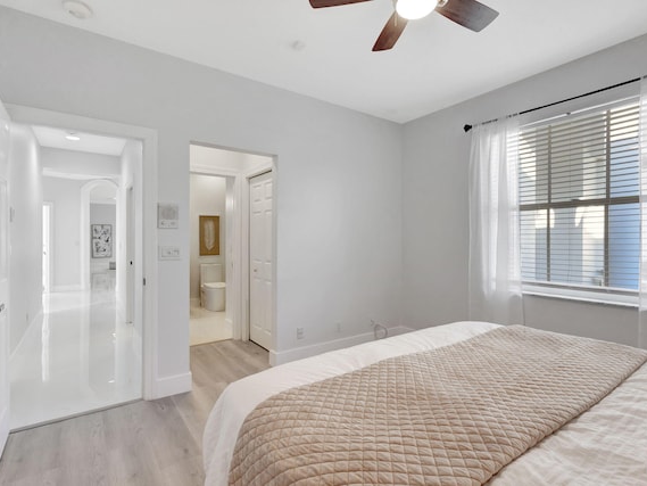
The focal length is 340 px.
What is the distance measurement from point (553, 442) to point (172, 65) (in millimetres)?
3219

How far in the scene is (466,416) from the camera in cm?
101

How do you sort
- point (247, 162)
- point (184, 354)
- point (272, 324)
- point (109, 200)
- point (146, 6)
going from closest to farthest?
point (146, 6) → point (184, 354) → point (272, 324) → point (247, 162) → point (109, 200)

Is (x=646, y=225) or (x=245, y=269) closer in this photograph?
(x=646, y=225)

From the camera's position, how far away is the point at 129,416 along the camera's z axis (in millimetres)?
2384

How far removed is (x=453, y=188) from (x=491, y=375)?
8.63 feet

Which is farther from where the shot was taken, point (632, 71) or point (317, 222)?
point (317, 222)

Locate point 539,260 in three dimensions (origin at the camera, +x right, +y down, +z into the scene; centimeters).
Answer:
(194, 15, 301)

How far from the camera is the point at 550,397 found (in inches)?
45.1

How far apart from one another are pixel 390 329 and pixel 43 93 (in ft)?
12.7

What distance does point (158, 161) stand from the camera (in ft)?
8.64

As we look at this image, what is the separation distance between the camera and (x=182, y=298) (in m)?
2.75

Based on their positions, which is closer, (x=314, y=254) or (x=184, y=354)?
(x=184, y=354)

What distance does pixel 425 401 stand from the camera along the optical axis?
1124 mm

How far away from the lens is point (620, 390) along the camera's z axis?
4.13 feet

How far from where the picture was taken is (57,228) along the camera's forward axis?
775 centimetres

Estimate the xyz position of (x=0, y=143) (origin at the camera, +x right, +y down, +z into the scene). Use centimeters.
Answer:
(-181, -55, 190)

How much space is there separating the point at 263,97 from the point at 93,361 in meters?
3.10

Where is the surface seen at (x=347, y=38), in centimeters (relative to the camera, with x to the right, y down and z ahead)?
(17, -149, 246)

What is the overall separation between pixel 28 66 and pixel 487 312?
13.2 ft

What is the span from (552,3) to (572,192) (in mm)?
1438

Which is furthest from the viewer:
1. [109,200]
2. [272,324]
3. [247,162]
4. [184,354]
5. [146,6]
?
[109,200]

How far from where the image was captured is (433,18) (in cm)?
225
